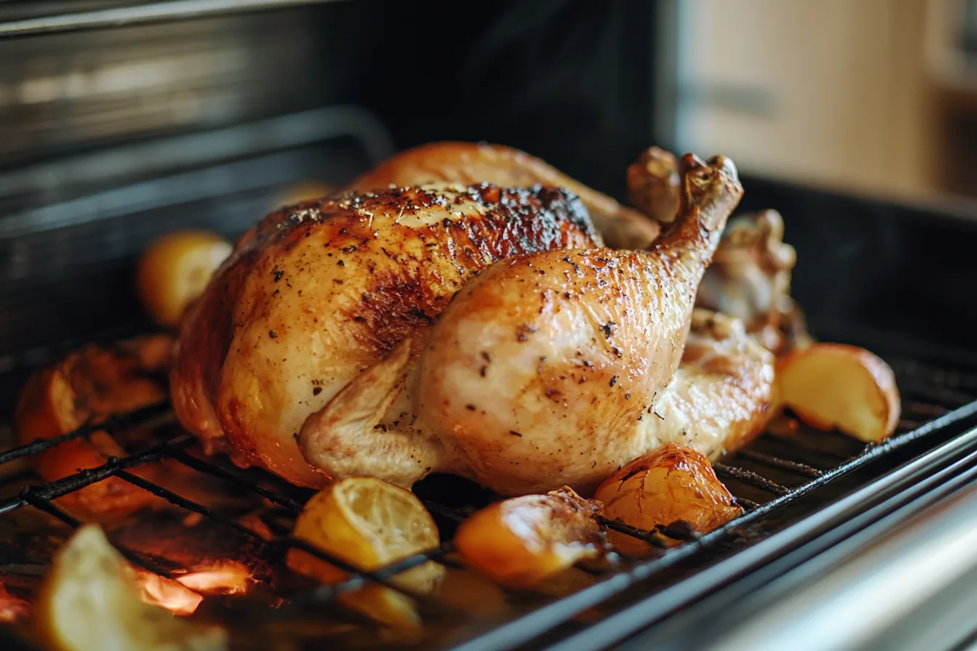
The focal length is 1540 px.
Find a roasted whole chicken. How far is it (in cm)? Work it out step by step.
Pixel: (469, 336)
Endpoints: (181, 350), (738, 326)
Size in the image = sqrt((738 - 181)**2 + (350 - 326)**2) = 558 px
Actual size ~ 21.0 cm
Depth = focal length * actual size / size in the image = 1540 * 21.0 / 558 = 58.0 cm
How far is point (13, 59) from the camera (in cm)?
82.0
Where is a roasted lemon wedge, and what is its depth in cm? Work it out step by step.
Pixel: (368, 543)
Endpoints: (318, 493), (419, 624)
Size in the image = sqrt((419 - 318)**2 + (624 - 493)**2) = 165 px
Actual size ~ 5.8 cm
Depth = focal length * actual size / size in the image = 1540 * 5.8 / 165 = 54.1 cm
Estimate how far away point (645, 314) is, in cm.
58.7
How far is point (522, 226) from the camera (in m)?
0.624
